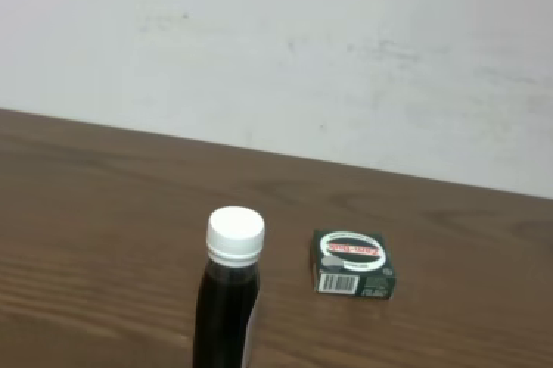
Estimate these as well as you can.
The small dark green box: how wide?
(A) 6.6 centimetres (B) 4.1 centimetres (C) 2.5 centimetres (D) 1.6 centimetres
(A) 6.6 centimetres
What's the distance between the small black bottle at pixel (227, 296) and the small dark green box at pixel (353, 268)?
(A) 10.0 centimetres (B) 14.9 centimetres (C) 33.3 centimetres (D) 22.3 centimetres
(B) 14.9 centimetres
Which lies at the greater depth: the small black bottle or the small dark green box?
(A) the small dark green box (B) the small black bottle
(A) the small dark green box
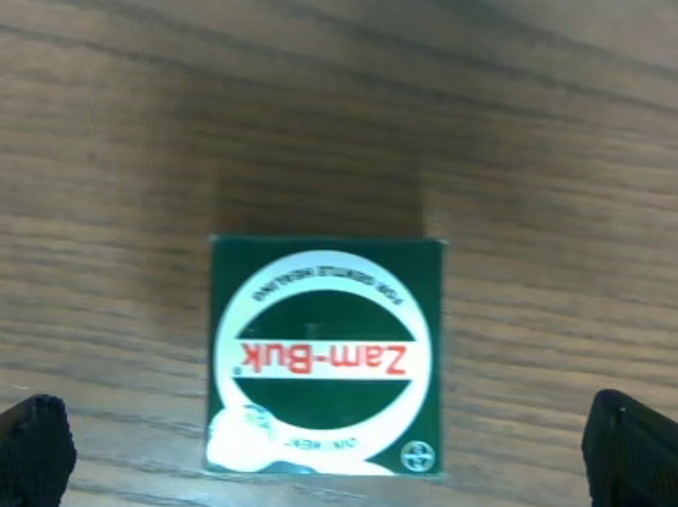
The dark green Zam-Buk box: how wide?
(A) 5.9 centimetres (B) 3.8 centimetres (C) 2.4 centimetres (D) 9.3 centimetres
(A) 5.9 centimetres
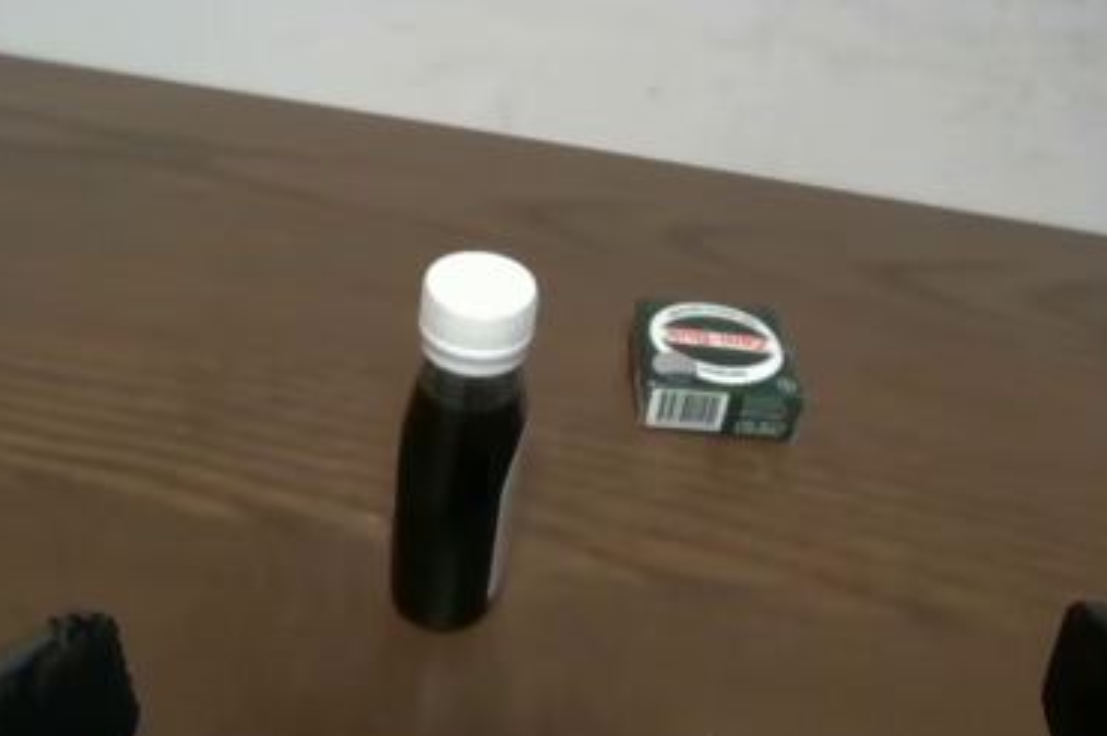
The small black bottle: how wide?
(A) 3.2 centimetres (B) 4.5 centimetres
(A) 3.2 centimetres
